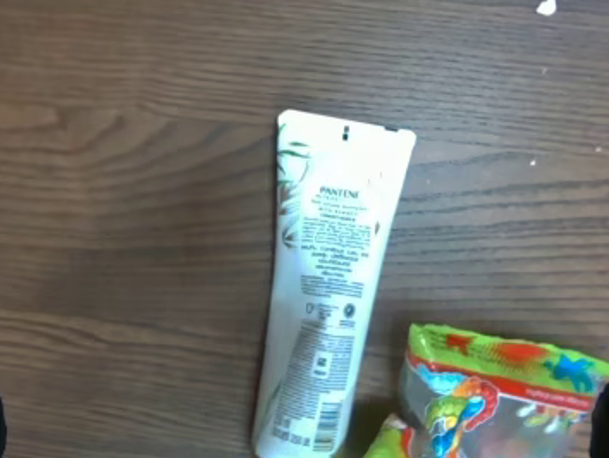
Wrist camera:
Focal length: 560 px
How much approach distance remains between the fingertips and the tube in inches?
8.7 in
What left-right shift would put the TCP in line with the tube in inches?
right by 1.2 in
